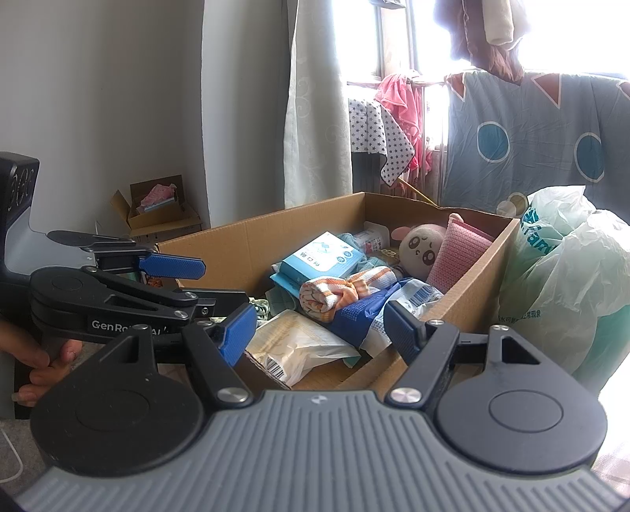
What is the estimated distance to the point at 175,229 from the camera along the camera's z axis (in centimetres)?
87.1

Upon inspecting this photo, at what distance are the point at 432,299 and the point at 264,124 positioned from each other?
0.779m

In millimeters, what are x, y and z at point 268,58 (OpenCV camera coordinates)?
(-163, -586, 805)

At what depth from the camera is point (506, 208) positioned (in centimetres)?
134.5

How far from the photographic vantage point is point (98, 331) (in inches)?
3.81

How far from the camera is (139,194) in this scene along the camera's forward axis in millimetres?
1028

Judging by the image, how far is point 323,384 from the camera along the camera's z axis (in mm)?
249

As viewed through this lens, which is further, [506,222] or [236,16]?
[236,16]

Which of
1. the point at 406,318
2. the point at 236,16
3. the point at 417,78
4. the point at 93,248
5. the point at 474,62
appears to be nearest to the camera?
the point at 406,318

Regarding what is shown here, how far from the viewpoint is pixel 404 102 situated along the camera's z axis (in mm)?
1701

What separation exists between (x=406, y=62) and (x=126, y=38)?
6.290 feet

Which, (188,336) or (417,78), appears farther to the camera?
(417,78)

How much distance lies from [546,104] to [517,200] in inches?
21.50

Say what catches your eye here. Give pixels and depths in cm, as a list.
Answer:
- crumpled white-and-green plastic bag (558, 276): 18.1 cm
- cream plastic-wrapped packet (291, 343): 25.0 cm

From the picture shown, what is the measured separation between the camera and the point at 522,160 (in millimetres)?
1204

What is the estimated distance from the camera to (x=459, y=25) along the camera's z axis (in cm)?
81.0

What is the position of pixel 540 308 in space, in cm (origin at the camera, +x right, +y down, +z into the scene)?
(18.6, 5.7, 19.0)

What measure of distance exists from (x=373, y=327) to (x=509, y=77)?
126.7 cm
